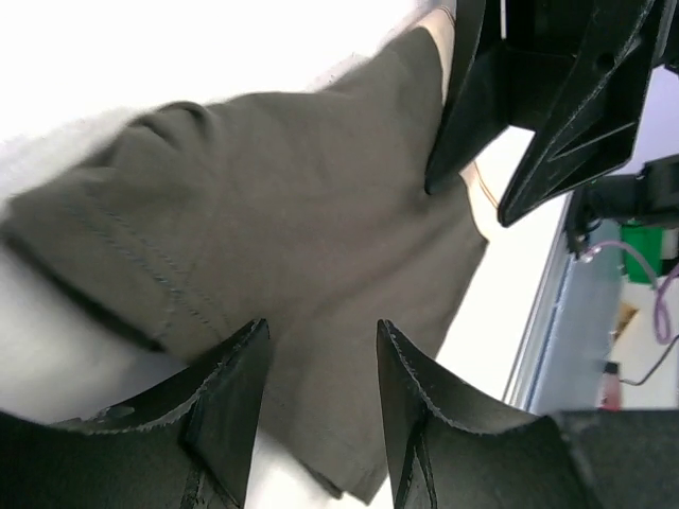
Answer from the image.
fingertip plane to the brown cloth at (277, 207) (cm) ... 3.1
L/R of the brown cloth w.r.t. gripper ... left
